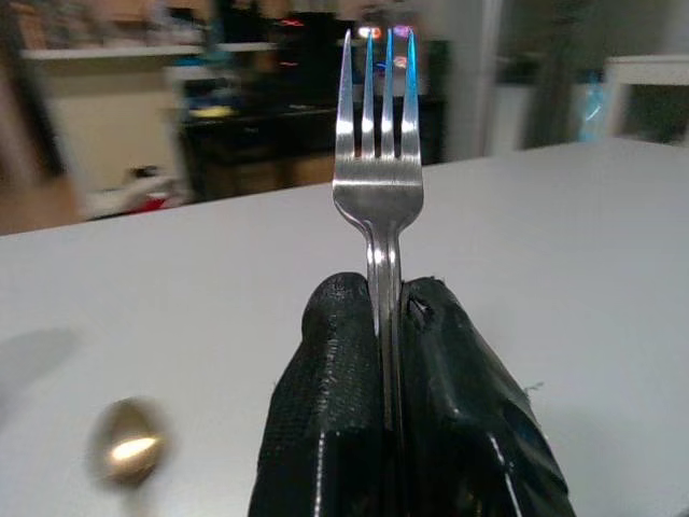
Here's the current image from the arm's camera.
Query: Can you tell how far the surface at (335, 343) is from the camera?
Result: The depth is 7.1 cm.
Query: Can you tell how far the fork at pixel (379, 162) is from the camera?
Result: The depth is 12.3 cm.
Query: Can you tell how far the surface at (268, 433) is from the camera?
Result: The depth is 6.4 cm.
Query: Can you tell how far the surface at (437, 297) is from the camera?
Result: The depth is 8.2 cm.
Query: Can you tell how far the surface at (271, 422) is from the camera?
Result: The depth is 6.5 cm.
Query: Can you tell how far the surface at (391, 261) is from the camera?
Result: The depth is 10.8 cm.
